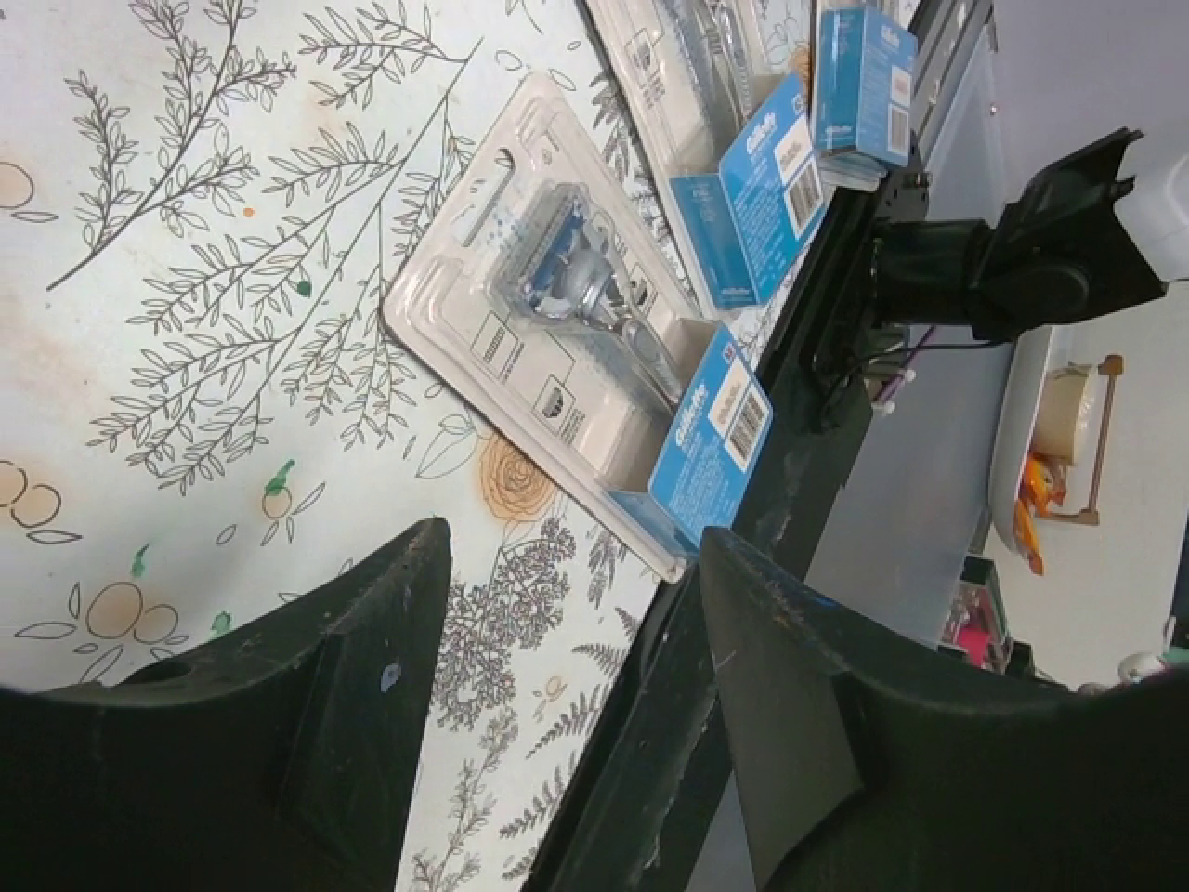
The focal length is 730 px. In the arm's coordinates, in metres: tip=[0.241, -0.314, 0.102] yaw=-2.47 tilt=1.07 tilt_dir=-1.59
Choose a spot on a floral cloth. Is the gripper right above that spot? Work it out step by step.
Floral cloth: pixel (229, 171)
Spot straight below the gripper: (349, 489)
Offset right in the picture: about -0.030 m
Offset up in the picture: about 0.080 m
Picture right, in the arm's axes = (cos(yaw), sin(yaw)) = (cos(-2.47), sin(-2.47)) = (-0.783, -0.622)
Picture up, in the arm's axes = (-sin(yaw), cos(yaw)) = (0.622, -0.783)
Move = offset right * picture right + offset up * picture up = -0.030 * (-0.783, -0.622) + 0.080 * (0.622, -0.783) = (0.073, -0.044) m
Target = tip + move = (0.241, -0.314) + (0.073, -0.044) = (0.314, -0.358) m
Length of the move = sqrt(0.073^2 + (-0.044)^2) = 0.085 m
Lined up (within 0.02 m)? 0.085 >= 0.02, so no
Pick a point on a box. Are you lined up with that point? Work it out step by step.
Box: pixel (753, 212)
Spot straight below the gripper: (349, 489)
Offset right in the picture: about 0.177 m
Offset up in the picture: about 0.097 m
Picture right, in the arm's axes = (cos(yaw), sin(yaw)) = (cos(-2.47), sin(-2.47)) = (-0.783, -0.622)
Picture up, in the arm's axes = (-sin(yaw), cos(yaw)) = (0.622, -0.783)
Move = offset right * picture right + offset up * picture up = 0.177 * (-0.783, -0.622) + 0.097 * (0.622, -0.783) = (-0.078, -0.186) m
Target = tip + move = (0.241, -0.314) + (-0.078, -0.186) = (0.163, -0.500) m
Length of the move = sqrt((-0.078)^2 + (-0.186)^2) = 0.202 m
Lined up (within 0.02 m)? 0.202 >= 0.02, so no
